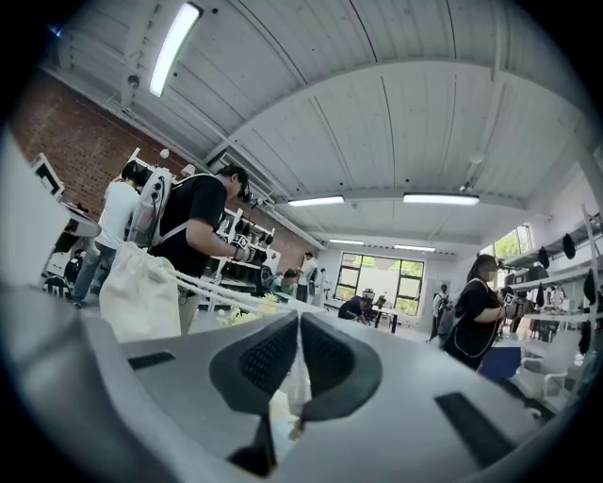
Is pixel (303,192) nearer to the camera than pixel (390,182), or the other way round?
Options: pixel (303,192) | pixel (390,182)
pixel (390,182)

the camera and pixel (252,266) less than 1.8 m apart?
Options: No | Yes
No

Pixel (319,157) — depth?
Options: 0.61 m | 1.13 m | 3.84 m | 2.08 m
2.08 m

More than 4 m between the camera and pixel (295,188)?
Options: Yes | No
No

Report the depth value at pixel (171,231).
Options: 0.25 m | 0.54 m
0.54 m

What's the camera's distance to pixel (274,151)?
Options: 4.23 m | 1.10 m | 2.15 m
2.15 m

Could you tell me how far apart pixel (303,192) and pixel (171,231) really are?
Options: 1.90 m | 1.20 m | 3.02 m
3.02 m

